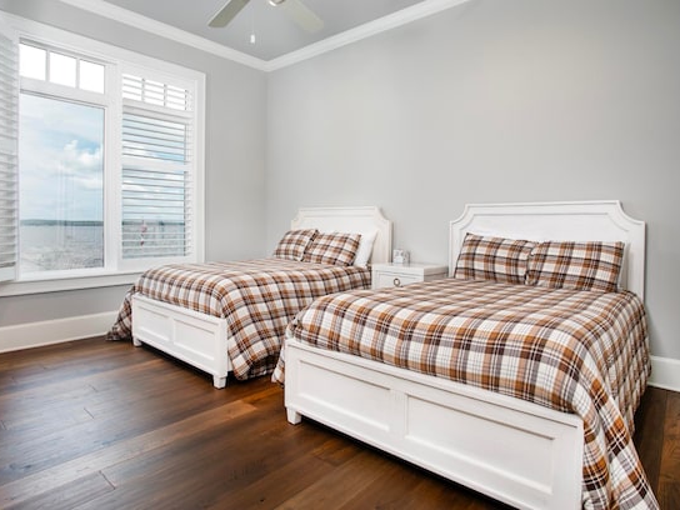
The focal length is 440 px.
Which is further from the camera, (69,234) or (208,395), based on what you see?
(69,234)

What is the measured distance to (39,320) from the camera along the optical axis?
3576 mm

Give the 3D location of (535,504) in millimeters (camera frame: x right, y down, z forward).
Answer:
(637, 812, 1440)

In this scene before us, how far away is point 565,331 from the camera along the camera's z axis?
1.51 meters

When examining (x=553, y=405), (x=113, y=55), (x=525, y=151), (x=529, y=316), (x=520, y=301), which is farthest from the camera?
(x=113, y=55)

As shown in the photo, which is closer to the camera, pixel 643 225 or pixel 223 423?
pixel 223 423

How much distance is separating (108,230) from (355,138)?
2.40 meters

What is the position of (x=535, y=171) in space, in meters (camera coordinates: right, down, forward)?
(1.40, -0.60, 3.17)

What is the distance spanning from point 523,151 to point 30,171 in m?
3.78

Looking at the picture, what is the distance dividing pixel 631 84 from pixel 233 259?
12.6ft

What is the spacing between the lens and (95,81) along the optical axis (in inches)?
150

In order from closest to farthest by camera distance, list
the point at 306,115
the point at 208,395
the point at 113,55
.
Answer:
the point at 208,395 → the point at 113,55 → the point at 306,115

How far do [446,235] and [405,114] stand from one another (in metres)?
1.14

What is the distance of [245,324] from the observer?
2769mm

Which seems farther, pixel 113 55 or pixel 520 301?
pixel 113 55

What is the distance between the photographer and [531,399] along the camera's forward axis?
1.44 metres

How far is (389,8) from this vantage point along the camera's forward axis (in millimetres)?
3770

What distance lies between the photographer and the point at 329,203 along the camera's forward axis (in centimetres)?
451

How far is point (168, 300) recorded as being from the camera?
319cm

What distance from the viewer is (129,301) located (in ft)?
12.1

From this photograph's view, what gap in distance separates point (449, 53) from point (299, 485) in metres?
3.33

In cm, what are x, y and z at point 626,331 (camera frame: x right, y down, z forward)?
(138, 37, 212)

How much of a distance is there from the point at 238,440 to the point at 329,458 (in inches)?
17.8
